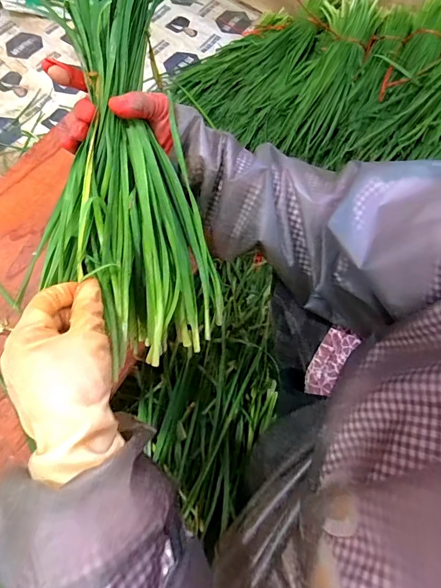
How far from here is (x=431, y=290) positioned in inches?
11.81

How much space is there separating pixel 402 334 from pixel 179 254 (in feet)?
0.67

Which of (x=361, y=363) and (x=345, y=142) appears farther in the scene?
(x=345, y=142)

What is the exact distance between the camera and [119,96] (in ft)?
0.95

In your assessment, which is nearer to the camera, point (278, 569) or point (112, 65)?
point (112, 65)

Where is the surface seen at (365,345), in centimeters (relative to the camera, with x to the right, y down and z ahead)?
(13.0, 3.6, 36.5)

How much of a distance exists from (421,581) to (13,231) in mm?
615

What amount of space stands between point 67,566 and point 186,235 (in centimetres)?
24.1

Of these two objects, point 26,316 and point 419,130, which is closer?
point 26,316

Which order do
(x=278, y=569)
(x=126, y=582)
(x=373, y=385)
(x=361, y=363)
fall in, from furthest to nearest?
(x=278, y=569) → (x=361, y=363) → (x=373, y=385) → (x=126, y=582)

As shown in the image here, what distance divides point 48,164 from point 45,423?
1.660 feet

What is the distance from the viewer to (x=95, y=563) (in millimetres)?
257

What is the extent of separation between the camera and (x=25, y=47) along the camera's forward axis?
1.09 meters

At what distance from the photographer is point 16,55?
1.08m

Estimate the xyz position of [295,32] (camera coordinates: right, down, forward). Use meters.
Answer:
(0.225, -0.776, 0.920)

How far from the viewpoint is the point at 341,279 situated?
15.39 inches

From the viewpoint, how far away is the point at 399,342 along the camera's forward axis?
332 millimetres

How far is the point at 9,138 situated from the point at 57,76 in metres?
0.89

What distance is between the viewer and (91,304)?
12.24 inches

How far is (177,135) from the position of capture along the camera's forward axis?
0.33 m

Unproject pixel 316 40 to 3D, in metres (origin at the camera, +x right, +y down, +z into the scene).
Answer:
(0.291, -0.762, 0.942)

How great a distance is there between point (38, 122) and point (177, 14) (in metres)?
0.71

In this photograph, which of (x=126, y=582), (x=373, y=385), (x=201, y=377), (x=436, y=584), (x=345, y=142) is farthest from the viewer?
(x=345, y=142)
